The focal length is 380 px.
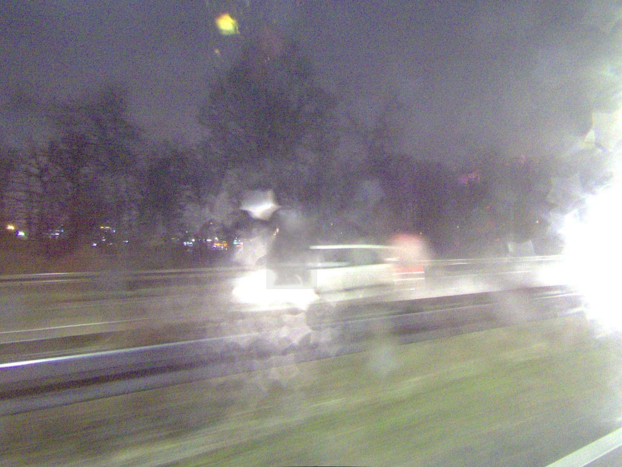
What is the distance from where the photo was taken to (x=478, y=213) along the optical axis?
2470 cm

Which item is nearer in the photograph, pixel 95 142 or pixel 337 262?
pixel 337 262

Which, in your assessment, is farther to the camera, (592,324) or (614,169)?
(614,169)

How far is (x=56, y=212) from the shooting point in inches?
1189

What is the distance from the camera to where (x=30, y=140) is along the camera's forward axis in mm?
37343

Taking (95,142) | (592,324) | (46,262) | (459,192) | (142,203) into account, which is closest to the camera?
(592,324)

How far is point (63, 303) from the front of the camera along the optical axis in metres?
10.5

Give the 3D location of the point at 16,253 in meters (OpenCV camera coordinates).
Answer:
(-10.33, 0.69, 13.89)

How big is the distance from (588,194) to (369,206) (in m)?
25.0

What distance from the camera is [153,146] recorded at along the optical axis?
104 ft

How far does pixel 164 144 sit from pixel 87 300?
17.5 metres

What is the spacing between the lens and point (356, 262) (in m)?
8.46

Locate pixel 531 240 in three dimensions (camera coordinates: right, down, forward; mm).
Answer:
(18587, 589, 31471)

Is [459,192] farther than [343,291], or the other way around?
[459,192]

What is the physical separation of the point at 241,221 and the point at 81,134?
11084mm

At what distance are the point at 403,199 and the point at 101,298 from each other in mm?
20591

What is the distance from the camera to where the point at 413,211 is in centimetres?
4903

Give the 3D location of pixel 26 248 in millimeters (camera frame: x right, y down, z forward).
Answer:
(-12147, 634, 16876)

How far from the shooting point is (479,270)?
20024 mm

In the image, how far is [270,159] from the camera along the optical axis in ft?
95.8

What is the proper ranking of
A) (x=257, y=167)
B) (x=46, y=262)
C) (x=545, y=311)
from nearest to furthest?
1. (x=545, y=311)
2. (x=46, y=262)
3. (x=257, y=167)

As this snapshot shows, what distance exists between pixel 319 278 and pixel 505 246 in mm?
24324

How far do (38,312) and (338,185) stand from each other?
2368cm
